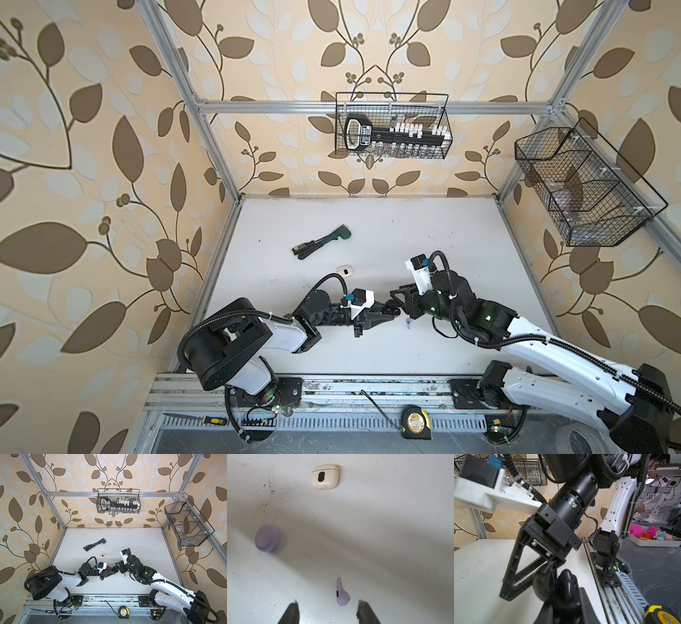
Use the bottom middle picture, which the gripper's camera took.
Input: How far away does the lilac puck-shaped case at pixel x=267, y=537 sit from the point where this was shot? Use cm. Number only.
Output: 30.7
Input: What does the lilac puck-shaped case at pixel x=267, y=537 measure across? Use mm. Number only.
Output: 47
